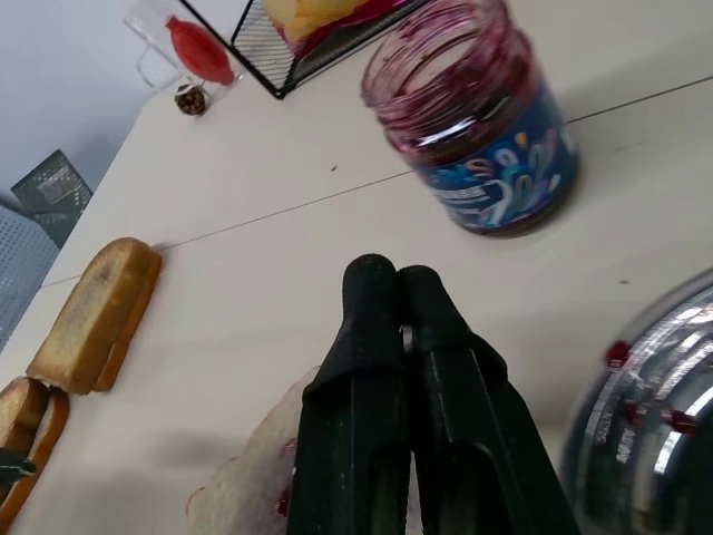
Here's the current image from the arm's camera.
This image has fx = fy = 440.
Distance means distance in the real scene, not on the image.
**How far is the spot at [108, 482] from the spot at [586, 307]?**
30 centimetres

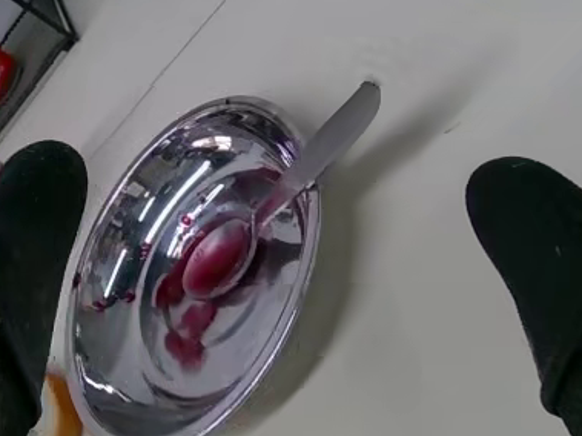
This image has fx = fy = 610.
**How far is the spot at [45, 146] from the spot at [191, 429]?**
13 centimetres

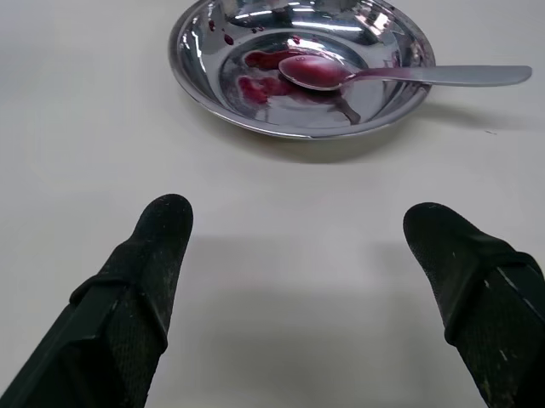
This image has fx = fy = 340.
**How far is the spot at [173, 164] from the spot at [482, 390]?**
15 centimetres

